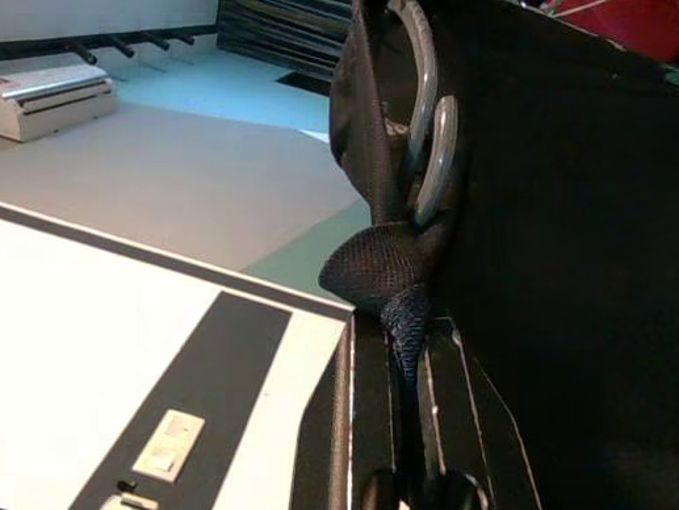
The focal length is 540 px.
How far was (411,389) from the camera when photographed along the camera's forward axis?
0.08 metres

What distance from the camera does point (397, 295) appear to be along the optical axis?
0.296 ft

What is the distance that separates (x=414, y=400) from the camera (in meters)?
0.08

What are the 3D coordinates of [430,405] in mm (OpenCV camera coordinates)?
(12, 21, 75)

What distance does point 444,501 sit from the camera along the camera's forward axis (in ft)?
0.22

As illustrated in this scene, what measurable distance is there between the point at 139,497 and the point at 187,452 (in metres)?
0.11

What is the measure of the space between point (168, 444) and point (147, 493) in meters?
0.10

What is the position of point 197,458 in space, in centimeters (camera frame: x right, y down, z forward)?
(-26.2, 37.4, 101.0)

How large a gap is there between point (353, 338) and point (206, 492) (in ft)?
3.22

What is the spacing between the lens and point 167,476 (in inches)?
37.96

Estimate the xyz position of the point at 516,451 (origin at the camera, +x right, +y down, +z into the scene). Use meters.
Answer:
(0.024, 0.026, 0.072)

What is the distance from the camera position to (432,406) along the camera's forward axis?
7.5cm

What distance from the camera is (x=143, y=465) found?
3.179 feet

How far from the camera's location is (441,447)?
7.0cm

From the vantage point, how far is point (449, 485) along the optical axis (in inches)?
2.68
